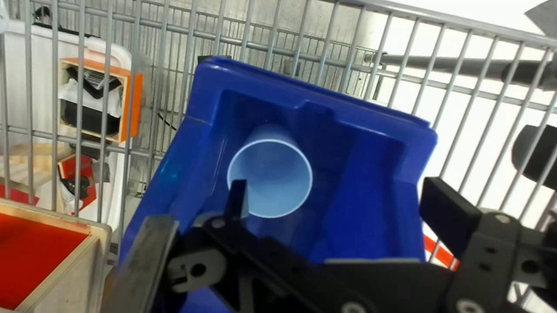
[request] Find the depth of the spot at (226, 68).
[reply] 6.9in
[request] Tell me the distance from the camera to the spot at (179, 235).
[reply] 4.4in
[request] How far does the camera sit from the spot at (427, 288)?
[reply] 3.3in
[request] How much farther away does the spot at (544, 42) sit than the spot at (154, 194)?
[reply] 4.7in
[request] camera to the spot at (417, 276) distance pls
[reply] 3.5in
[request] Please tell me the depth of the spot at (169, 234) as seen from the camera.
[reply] 4.2in
